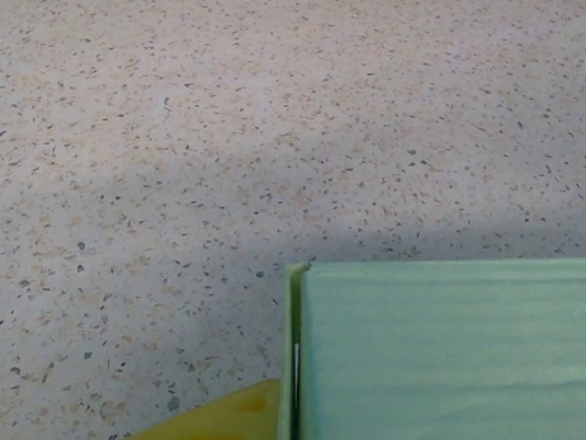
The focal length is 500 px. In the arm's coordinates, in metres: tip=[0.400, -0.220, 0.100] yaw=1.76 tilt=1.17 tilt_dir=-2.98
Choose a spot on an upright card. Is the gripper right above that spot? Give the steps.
Upright card: pixel (496, 389)
Going straight down, the gripper lands at: (300, 406)
Gap right in the picture ≈ 0.019 m
Gap up in the picture ≈ -0.012 m, ignoring height (the point only appears above the landing spot because of the viewpoint)
Picture right, in the arm's axes = (cos(yaw), sin(yaw)) = (cos(1.76), sin(1.76)) = (-0.188, 0.982)
Picture up, in the arm's axes = (-sin(yaw), cos(yaw)) = (-0.982, -0.188)
Move = gap right × picture right + gap up × picture up = 0.019 × (-0.188, 0.982) + (-0.012) × (-0.982, -0.188) = (0.008, 0.021) m
New position = tip + move = (0.400, -0.220) + (0.008, 0.021) = (0.408, -0.199) m
Length of the move = √(0.008² + 0.021²) = 0.022 m
Lined up (within 0.02 m)? 0.022 ≥ 0.02, so no
